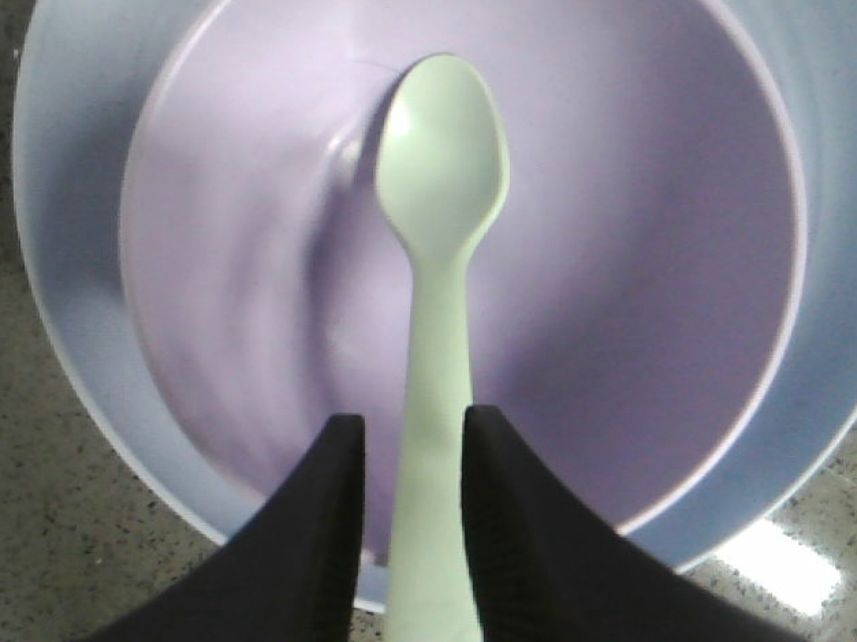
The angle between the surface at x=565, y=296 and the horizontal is 25 degrees.
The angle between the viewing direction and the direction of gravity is 10 degrees.
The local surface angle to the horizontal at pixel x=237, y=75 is 66 degrees.
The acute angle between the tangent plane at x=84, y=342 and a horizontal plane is 35 degrees.
